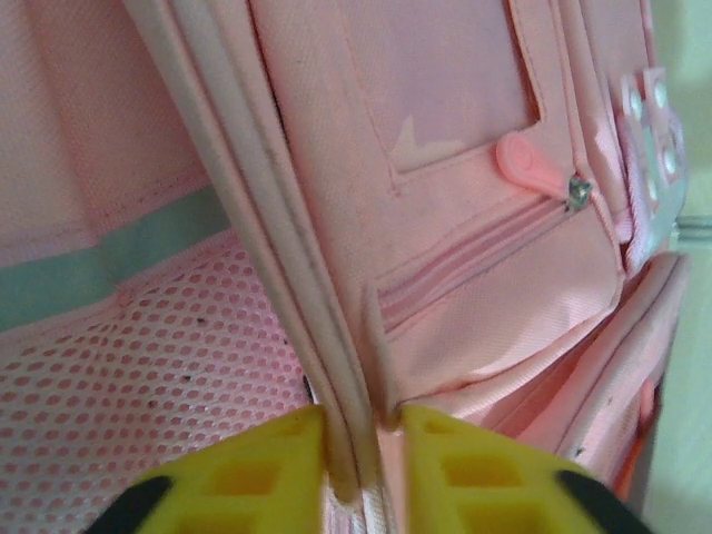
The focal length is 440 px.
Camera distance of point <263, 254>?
8.1cm
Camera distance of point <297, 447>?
7.3cm
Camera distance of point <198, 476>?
6.6cm
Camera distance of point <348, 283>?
9.9cm
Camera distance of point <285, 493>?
6.2cm
